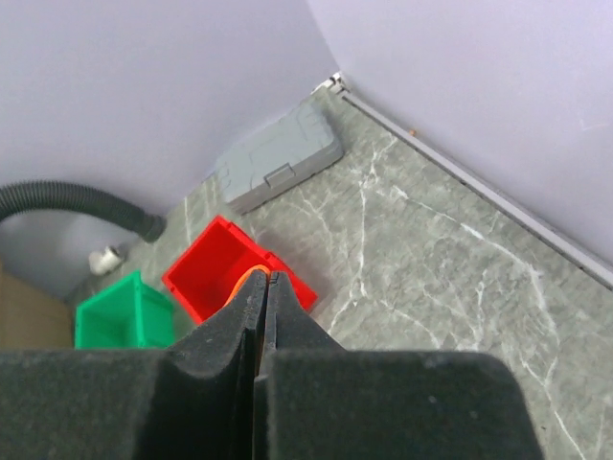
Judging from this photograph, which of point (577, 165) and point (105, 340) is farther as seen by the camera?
point (105, 340)

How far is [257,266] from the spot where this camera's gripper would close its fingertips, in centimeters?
45.1

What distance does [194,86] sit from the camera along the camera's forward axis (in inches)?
25.80

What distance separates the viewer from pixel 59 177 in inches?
25.18

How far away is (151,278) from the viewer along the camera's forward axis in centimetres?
68.3

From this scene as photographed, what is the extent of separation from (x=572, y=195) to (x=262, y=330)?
431 mm

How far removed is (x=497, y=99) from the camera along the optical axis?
0.415 metres

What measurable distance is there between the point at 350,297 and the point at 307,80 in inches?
16.74

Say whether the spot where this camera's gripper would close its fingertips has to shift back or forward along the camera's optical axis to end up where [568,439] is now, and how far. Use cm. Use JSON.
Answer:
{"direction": "forward", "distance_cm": 21.1}

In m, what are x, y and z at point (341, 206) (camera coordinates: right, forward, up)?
(0.048, 0.592, 0.033)

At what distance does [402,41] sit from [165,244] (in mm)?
488

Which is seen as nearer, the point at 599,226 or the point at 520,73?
the point at 520,73

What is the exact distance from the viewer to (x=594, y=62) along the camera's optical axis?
0.295 m

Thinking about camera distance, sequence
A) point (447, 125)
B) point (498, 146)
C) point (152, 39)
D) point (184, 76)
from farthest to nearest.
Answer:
point (184, 76)
point (152, 39)
point (447, 125)
point (498, 146)

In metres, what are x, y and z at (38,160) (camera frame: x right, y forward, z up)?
(-0.409, 0.608, 0.106)

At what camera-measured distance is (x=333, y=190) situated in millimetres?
614

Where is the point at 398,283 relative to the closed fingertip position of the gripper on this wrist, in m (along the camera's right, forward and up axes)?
(0.122, 0.348, -0.045)

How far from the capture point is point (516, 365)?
403 mm

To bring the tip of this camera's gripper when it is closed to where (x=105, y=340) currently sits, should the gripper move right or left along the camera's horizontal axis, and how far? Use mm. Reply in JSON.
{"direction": "left", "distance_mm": 287}

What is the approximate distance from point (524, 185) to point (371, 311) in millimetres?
227

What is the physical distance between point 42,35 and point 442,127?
539 mm

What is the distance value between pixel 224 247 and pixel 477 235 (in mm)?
332

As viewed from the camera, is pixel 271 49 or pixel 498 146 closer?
pixel 498 146

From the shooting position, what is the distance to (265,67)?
0.693 meters

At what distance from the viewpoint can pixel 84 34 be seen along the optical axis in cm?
53.8

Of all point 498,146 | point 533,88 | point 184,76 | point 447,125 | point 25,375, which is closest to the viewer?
point 25,375

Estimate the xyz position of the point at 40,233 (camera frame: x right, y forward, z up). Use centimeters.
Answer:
(-45.0, 67.5, -0.6)
